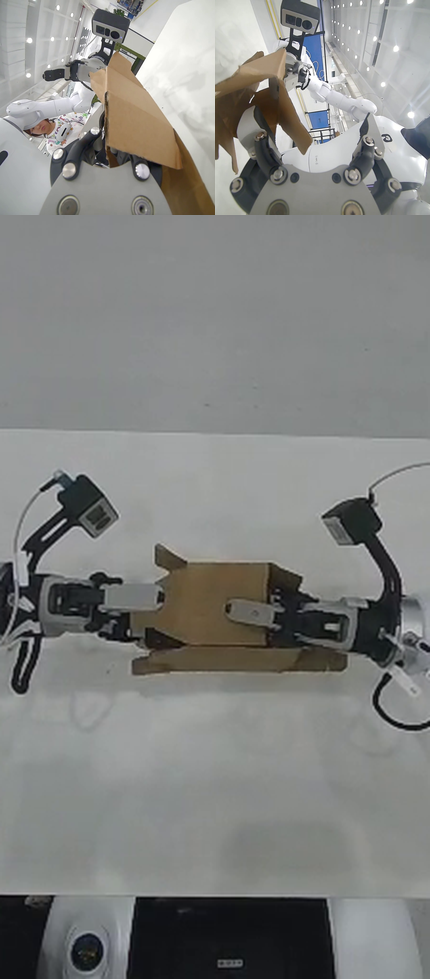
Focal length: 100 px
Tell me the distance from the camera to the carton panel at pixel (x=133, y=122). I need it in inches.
3 inches
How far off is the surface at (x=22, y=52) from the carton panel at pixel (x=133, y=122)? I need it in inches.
218 inches
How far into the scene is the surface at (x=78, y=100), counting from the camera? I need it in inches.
20 inches
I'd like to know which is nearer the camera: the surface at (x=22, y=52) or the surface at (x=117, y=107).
the surface at (x=117, y=107)
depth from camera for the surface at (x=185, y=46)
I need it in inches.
10 inches
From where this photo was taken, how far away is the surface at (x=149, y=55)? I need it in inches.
19 inches
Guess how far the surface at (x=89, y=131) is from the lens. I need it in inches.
3 inches
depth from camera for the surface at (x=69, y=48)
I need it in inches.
232 inches
